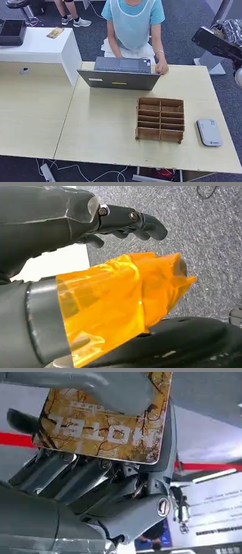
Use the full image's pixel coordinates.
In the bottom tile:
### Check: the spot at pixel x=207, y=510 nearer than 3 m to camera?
no

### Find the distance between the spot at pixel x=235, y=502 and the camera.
6.71 m

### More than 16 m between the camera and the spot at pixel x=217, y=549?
no

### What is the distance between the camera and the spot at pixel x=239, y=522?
6.60 m

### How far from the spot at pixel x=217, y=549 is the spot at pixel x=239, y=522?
0.88 m

